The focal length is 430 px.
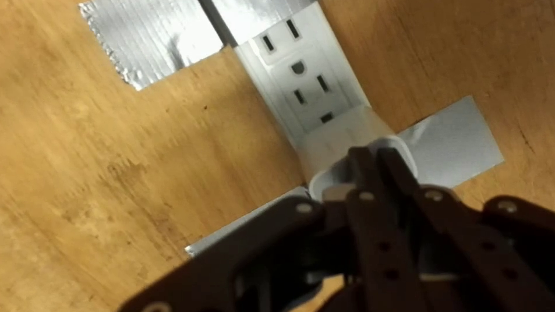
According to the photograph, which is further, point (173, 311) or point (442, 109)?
point (442, 109)

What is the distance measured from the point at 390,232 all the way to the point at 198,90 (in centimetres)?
15.4

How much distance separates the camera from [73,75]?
0.747 feet

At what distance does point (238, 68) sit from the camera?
0.738 ft

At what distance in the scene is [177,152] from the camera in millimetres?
241

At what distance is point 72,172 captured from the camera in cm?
24.6

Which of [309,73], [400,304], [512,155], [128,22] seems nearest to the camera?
[400,304]

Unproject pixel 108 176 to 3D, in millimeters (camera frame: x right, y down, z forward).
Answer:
(-94, 11, 246)

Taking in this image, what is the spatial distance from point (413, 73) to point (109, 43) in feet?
0.516

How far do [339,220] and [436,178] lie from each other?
14.6 centimetres

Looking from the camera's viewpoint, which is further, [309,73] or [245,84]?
[245,84]

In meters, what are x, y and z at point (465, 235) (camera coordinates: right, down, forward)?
(0.047, 0.020, 0.103)

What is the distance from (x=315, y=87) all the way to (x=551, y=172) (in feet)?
0.510

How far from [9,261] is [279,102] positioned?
0.193m

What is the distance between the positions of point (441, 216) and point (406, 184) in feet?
0.077

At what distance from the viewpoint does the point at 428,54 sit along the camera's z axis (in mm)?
221

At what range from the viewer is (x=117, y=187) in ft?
0.815

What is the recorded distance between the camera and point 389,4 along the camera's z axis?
213mm

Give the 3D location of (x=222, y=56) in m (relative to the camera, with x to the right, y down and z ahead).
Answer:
(-0.028, -0.051, 0.223)

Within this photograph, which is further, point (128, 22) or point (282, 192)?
point (282, 192)

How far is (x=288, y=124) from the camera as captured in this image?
0.674ft

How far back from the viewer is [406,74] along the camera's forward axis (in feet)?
0.736

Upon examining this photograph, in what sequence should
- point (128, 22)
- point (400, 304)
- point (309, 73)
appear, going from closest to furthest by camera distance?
point (400, 304) < point (309, 73) < point (128, 22)
